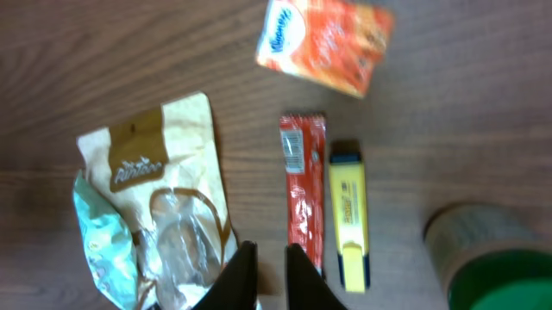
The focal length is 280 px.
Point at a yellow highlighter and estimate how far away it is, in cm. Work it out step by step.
Position in the image: (348, 186)
Edges: (334, 224), (366, 221)
Size in the image = √((366 - 334)² + (224 - 221)²) = 32 px
Real size ≈ 2.4 cm
Distance from the camera = focal length × real size / size in the image = 280 × 2.4 / 32 = 21.0 cm
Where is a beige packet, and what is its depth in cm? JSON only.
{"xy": [150, 154], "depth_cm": 24.2}
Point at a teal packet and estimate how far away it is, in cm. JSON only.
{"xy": [109, 252], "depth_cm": 24.6}
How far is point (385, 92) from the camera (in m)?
0.195
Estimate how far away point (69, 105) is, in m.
0.276
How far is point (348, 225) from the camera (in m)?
0.214
